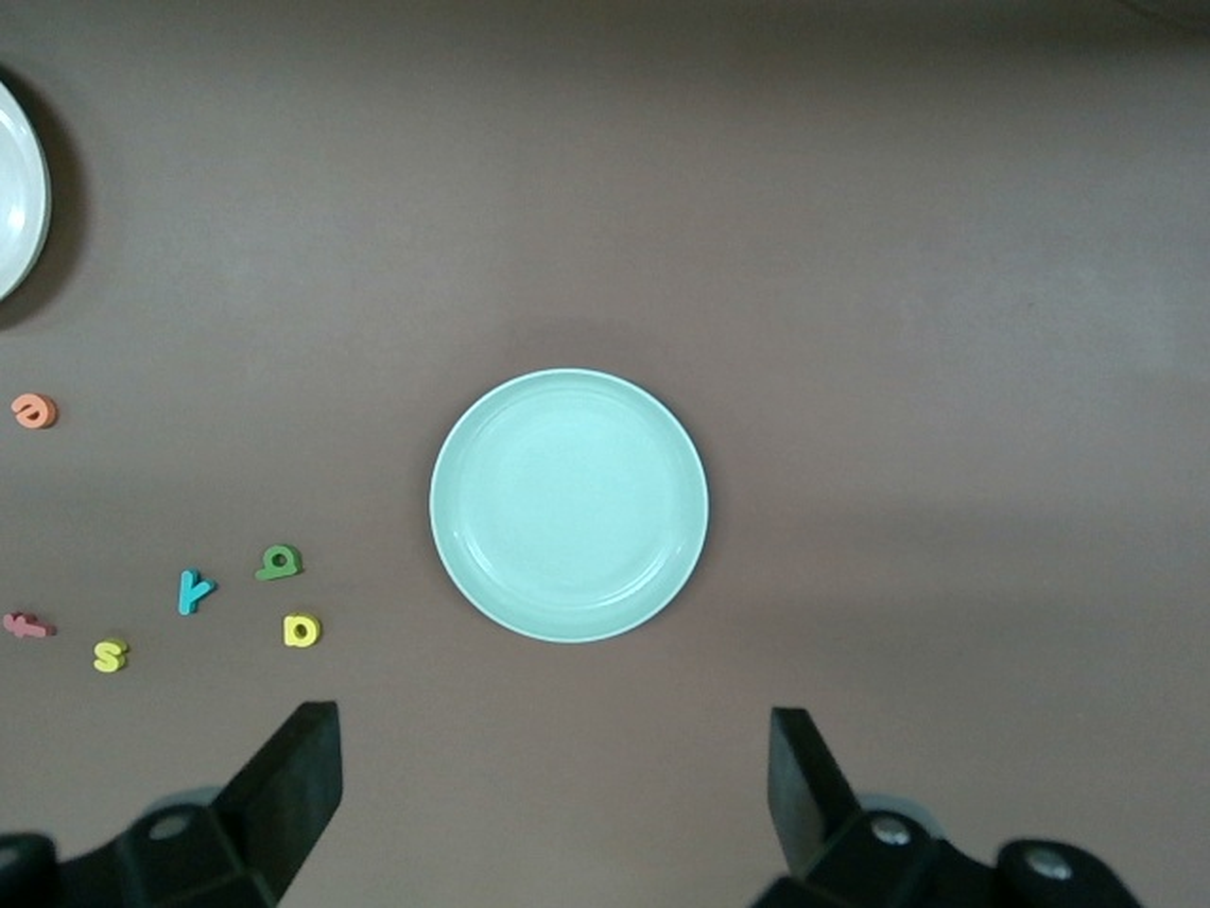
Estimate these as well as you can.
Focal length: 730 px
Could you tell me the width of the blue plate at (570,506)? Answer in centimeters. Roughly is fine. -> 20 centimeters
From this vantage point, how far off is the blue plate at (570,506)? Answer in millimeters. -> 541 millimeters
